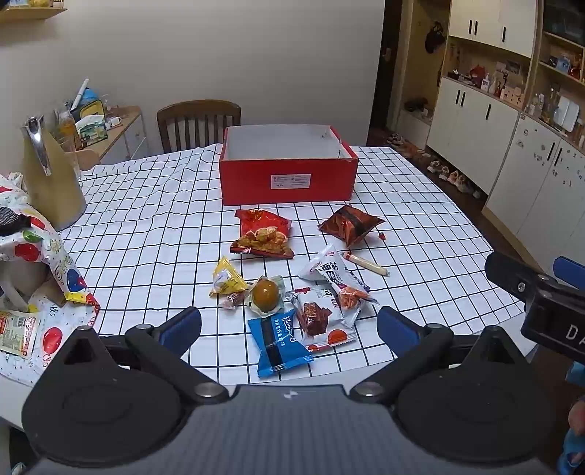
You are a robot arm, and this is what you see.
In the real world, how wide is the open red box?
10.8 inches
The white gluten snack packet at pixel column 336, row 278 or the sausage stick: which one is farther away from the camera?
the sausage stick
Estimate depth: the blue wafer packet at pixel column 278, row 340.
12.5 inches
